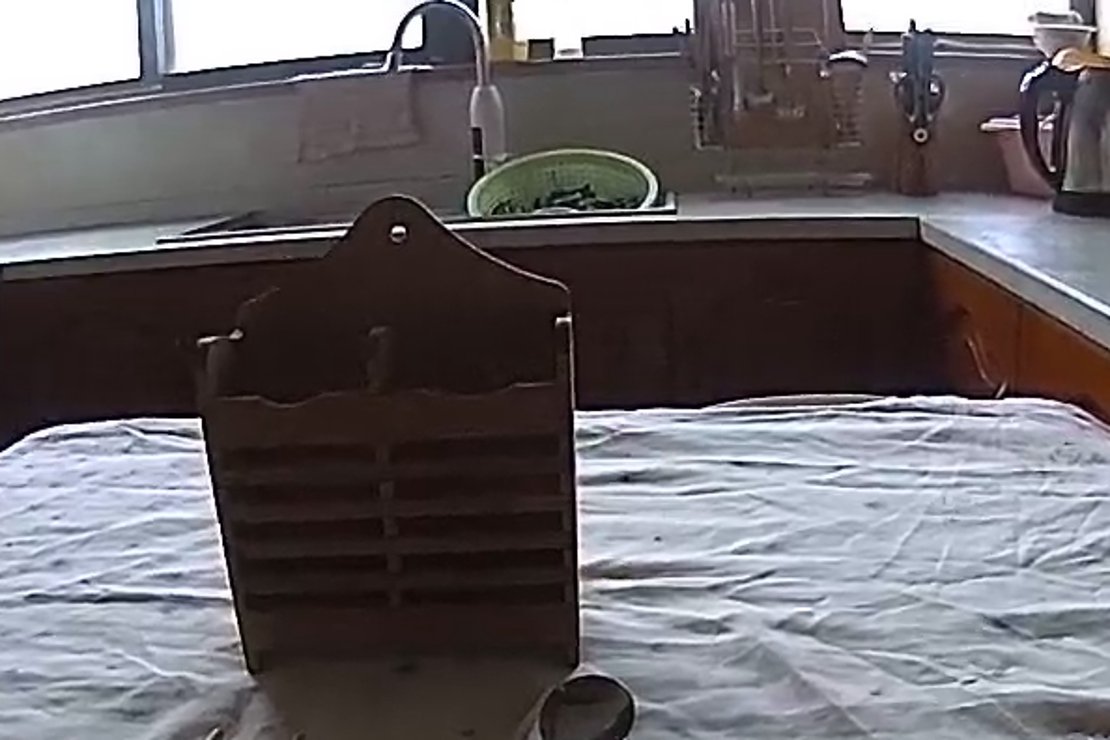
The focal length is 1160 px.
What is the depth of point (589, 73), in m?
2.066
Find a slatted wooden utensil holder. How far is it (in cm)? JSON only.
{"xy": [393, 395], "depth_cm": 43.6}
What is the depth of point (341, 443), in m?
0.441
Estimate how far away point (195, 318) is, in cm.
169.2
